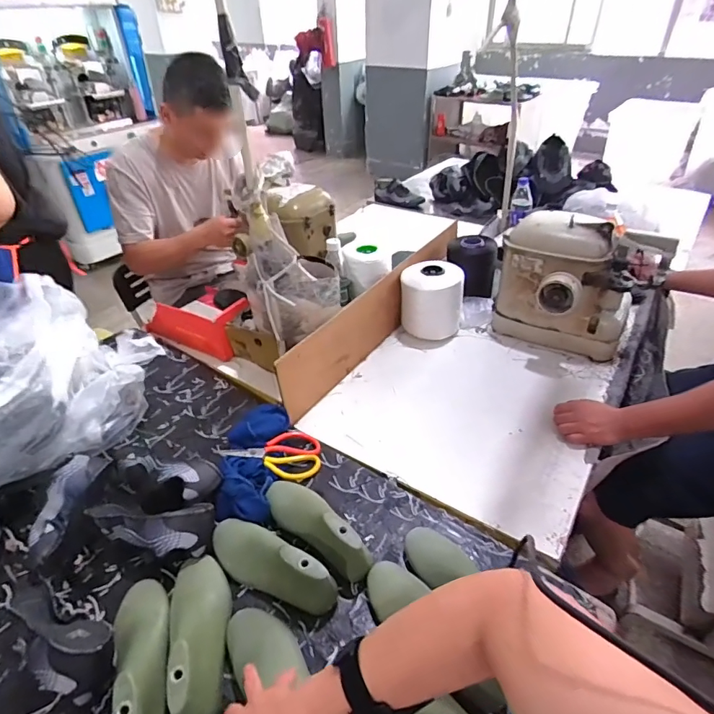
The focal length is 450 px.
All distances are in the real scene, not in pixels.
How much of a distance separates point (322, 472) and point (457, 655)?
0.47 metres

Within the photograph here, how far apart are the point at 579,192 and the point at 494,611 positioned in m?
1.48

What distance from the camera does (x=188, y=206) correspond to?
1.44 m

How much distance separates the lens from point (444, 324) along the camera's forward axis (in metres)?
1.11

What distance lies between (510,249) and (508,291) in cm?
9.8

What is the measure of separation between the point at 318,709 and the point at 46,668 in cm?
35.4

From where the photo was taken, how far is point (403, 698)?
1.218 ft

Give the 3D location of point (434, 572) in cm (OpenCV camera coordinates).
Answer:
(11.1, 30.9, 65.1)

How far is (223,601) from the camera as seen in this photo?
62.6 cm

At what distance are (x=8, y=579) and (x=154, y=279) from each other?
1068mm

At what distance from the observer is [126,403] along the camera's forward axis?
0.86 m

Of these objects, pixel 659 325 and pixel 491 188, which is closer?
pixel 659 325

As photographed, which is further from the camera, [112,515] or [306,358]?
[306,358]

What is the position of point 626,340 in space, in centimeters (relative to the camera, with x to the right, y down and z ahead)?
(64.7, -3.9, 109.1)

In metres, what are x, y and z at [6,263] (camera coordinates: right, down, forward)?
(-0.865, -0.231, 1.122)

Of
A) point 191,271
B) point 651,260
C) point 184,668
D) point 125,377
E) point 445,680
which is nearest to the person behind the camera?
point 445,680

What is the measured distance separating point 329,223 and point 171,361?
523mm

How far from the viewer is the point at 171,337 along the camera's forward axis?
1125 millimetres

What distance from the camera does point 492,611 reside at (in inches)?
13.55

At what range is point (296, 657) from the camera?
1.806 ft

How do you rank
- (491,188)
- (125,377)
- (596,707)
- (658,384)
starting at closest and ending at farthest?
1. (596,707)
2. (125,377)
3. (658,384)
4. (491,188)

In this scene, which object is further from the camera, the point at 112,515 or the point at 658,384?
the point at 658,384

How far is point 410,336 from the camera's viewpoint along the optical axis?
1144mm
